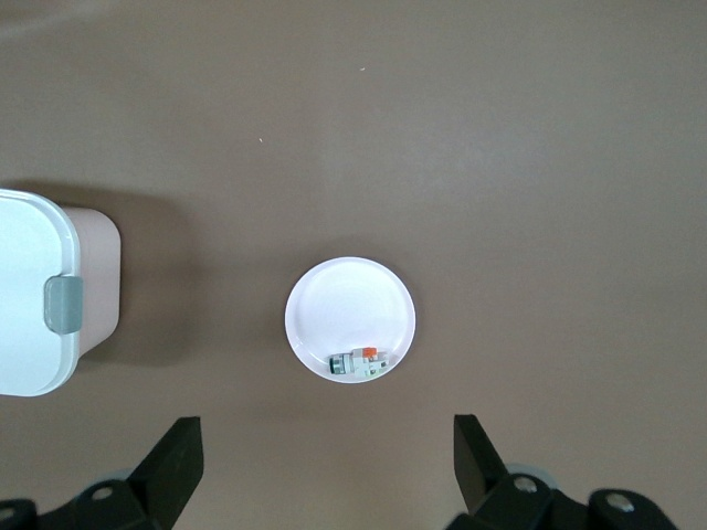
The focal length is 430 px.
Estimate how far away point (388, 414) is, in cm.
64.7
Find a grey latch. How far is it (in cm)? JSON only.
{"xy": [62, 292], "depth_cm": 46.8}
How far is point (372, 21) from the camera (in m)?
0.56
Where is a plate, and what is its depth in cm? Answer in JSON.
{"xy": [349, 304], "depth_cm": 61.9}
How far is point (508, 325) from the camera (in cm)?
61.9
